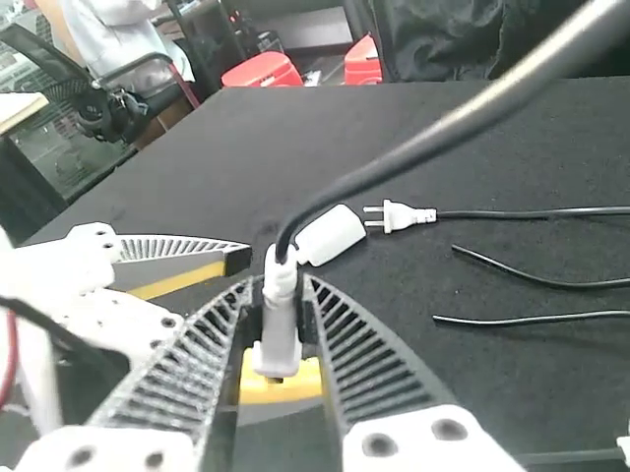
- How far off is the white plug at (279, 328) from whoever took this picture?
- ~123 mm
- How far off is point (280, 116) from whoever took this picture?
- ~607 mm
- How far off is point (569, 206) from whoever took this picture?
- ~303 mm
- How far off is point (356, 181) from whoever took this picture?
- ~79 mm
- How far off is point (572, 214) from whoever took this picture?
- ~296 mm
